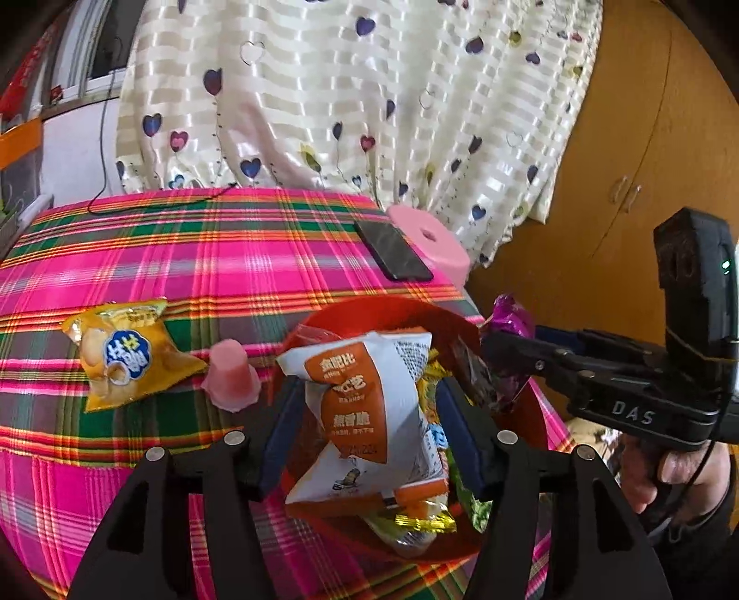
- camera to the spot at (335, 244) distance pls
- 0.405m
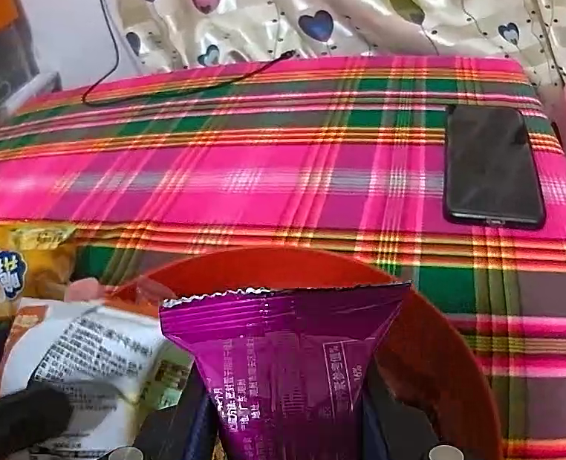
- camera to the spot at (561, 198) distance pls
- 0.299m
